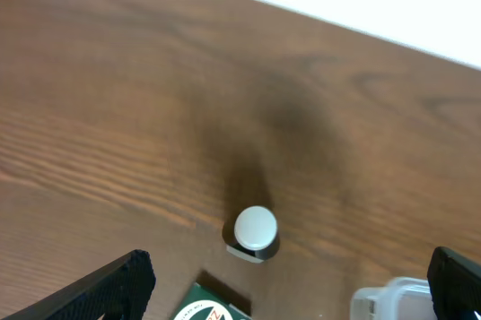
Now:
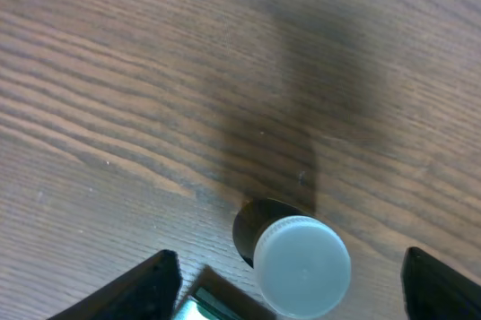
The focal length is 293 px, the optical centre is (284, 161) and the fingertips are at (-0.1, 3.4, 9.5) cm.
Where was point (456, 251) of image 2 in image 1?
[365, 251]
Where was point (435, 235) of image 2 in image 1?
[351, 241]
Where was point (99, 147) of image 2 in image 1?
[133, 198]
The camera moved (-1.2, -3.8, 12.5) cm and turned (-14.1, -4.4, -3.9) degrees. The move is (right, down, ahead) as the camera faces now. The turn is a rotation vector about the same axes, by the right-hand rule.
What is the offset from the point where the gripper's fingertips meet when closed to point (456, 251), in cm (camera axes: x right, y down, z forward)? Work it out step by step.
Same point in image 1: (365, 251)
Lens distortion: small
With the camera's turn undone = (365, 251) rotated by (14.1, 4.4, 3.9) degrees = (382, 183)
Parallax in x = 382 - 456 = -74 px
Pixels from centre = 382 - 284 = 98 px
Depth = (focal length * move right - pixels from centre * move ahead) / parallax = (293 * (-1.2) - 98 * 12.5) / (-74) = (-351.6 - 1225) / (-74) = -1576.6 / (-74) = 21.3 cm
Right of the camera: about 12.7 cm
Down from the camera: about 6.6 cm
From the fingertips = (right, down, depth) - fingertips = (12.7, 6.6, 21.3) - (-0.1, 3.4, 9.5) = (12.8, 3.2, 11.8) cm
Between the fingers? no
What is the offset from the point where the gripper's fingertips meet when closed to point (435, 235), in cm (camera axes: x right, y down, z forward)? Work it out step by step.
Same point in image 1: (351, 241)
Lens distortion: small
With the camera's turn undone = (351, 241) rotated by (14.1, 4.4, 3.9) degrees = (369, 173)
Parallax in x = 369 - 435 = -66 px
Pixels from centre = 369 - 284 = 85 px
Depth = (focal length * move right - pixels from centre * move ahead) / parallax = (293 * (-1.2) - 85 * 12.5) / (-66) = (-351.6 - 1062.5) / (-66) = -1414.1 / (-66) = 21.4 cm
Right of the camera: about 11.2 cm
Down from the camera: about 5.5 cm
From the fingertips = (right, down, depth) - fingertips = (11.2, 5.5, 21.4) - (-0.1, 3.4, 9.5) = (11.3, 2.1, 11.9) cm
Between the fingers? no
